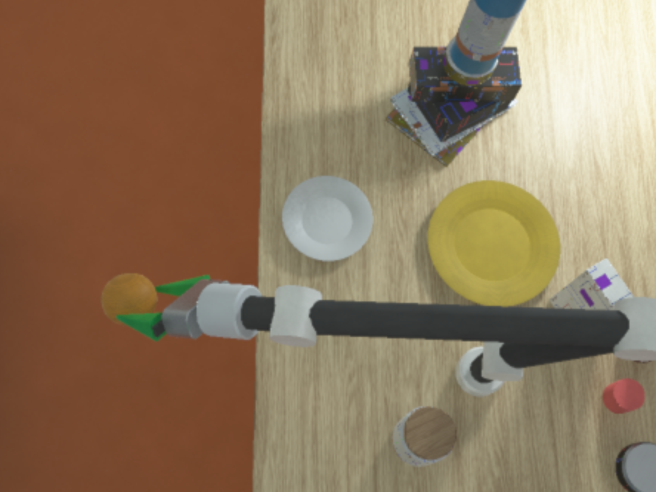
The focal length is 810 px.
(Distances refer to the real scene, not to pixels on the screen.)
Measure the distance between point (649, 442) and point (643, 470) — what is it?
46 mm

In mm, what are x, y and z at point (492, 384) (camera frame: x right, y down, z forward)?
(263, 222, 1283)

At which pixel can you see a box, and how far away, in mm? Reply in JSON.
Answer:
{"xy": [446, 89], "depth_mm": 1351}

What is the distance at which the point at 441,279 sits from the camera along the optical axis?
4.501 ft

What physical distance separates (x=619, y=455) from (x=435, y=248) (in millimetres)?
444

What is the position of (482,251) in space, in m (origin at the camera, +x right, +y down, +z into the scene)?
(0.265, 0.011, 1.390)

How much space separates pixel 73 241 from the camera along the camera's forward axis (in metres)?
2.035

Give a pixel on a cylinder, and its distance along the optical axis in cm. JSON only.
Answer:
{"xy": [624, 396], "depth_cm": 128.2}

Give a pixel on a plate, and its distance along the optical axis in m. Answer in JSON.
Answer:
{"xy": [327, 217], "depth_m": 1.390}

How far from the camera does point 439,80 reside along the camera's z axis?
1.344m

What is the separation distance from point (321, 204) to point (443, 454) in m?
0.475

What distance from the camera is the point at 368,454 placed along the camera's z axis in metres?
1.266

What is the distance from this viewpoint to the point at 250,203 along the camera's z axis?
6.907 ft

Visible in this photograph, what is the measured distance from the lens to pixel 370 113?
146.7cm

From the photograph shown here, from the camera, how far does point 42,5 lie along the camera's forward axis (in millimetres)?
2255

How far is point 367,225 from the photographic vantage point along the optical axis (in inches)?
54.28
